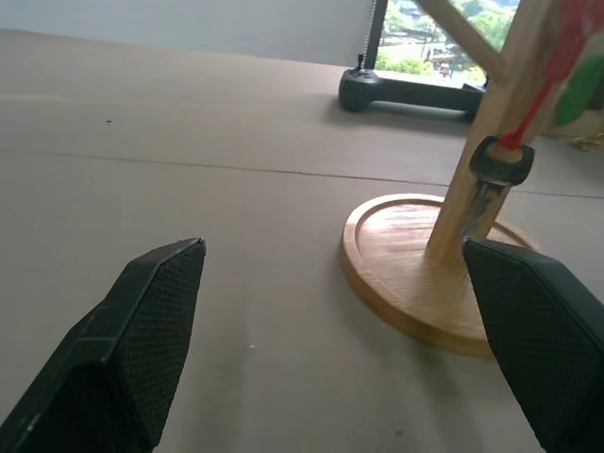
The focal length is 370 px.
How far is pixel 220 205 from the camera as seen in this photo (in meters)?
0.24

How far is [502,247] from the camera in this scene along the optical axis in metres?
0.09

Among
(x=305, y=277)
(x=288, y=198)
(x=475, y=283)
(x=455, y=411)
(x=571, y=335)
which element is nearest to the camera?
(x=571, y=335)

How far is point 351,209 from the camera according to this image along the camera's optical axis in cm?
26.3

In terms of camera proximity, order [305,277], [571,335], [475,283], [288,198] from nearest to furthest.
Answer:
[571,335], [475,283], [305,277], [288,198]

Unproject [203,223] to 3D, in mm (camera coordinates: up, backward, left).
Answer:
(3, -219, 58)

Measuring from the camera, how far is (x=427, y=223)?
0.805ft

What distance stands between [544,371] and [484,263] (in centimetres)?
3.0

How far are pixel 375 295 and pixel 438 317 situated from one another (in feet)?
0.10

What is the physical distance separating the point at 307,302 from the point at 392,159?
215mm

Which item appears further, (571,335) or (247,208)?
(247,208)

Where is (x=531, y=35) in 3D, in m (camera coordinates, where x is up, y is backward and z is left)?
(0.079, -0.150, -0.094)

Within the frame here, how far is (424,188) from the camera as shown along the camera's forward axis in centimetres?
30.1

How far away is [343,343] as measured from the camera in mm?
157

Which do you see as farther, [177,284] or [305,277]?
[305,277]

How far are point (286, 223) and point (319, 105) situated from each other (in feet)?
0.94

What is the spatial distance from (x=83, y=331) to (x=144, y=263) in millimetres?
19

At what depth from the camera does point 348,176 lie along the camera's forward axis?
0.31 metres

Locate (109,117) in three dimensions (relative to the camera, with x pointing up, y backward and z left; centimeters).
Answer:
(10.3, -34.6, 18.1)

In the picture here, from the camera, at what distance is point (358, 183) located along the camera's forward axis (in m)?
0.30

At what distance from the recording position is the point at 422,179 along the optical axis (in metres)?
0.32

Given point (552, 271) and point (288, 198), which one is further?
point (288, 198)
